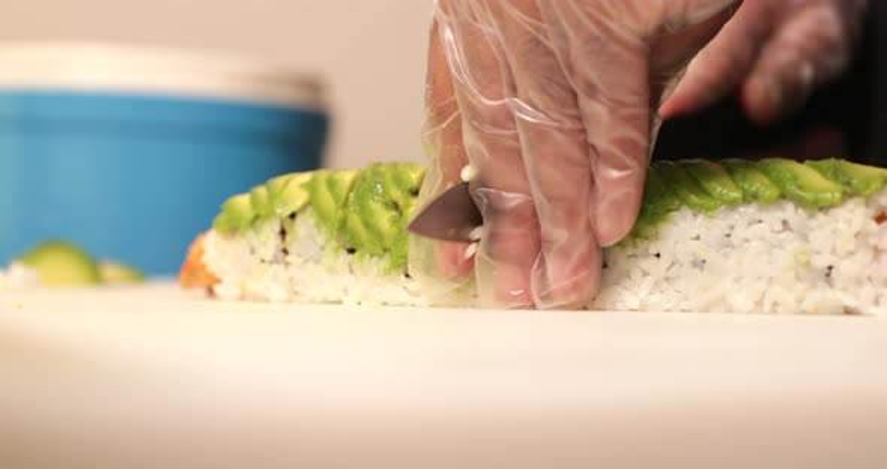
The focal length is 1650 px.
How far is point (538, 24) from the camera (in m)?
0.416
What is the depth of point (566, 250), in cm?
44.3
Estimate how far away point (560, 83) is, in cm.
42.5
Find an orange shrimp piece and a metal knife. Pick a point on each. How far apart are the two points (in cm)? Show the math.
Orange shrimp piece: pixel (196, 268), depth ≈ 54.8 cm
Metal knife: pixel (448, 215), depth ≈ 45.4 cm
Difference across the image ≈ 8.5 cm
Depth difference = 54.8 - 45.4 = 9.4 cm
Distance = sqrt(difference across the image^2 + depth difference^2) = sqrt(8.5^2 + 9.4^2) = 12.7 cm
